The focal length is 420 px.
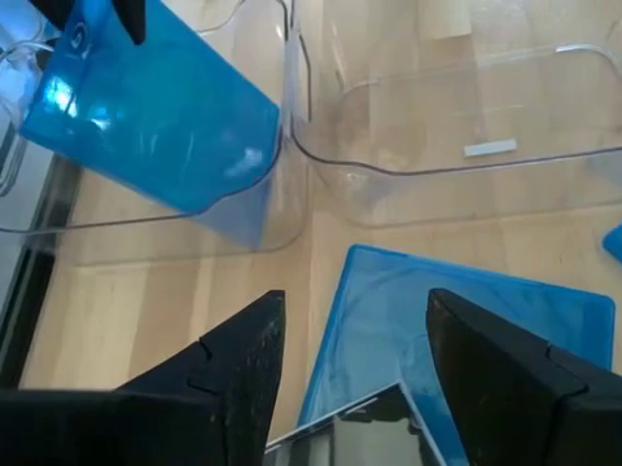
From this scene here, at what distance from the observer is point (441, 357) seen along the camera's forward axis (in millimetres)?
94

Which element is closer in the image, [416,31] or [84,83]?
[84,83]

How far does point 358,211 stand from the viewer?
338 mm

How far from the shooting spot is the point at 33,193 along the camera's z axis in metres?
0.401

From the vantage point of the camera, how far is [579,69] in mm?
350

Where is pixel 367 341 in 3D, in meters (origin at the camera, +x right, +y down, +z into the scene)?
(0.039, 0.075, 0.291)

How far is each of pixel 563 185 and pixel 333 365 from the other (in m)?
0.215

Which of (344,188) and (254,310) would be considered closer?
(254,310)

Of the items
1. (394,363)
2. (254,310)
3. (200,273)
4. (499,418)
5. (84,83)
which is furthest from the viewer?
(200,273)

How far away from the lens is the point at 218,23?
0.472m

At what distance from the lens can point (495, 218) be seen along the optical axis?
0.312m

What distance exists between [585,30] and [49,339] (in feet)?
1.738

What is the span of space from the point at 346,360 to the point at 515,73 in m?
0.282

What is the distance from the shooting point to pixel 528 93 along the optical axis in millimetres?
350

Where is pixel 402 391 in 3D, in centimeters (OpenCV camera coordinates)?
(5.9, 10.2, 26.9)

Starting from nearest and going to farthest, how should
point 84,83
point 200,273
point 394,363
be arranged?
point 84,83 → point 394,363 → point 200,273

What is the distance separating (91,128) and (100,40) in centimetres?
5.1

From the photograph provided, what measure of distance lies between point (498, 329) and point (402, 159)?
284 mm

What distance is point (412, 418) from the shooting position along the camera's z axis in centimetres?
26.0

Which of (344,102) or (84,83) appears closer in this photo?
(84,83)

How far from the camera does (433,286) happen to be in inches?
11.73

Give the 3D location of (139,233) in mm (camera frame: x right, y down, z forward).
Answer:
(-153, 1, 372)

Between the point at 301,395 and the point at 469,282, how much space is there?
0.141m
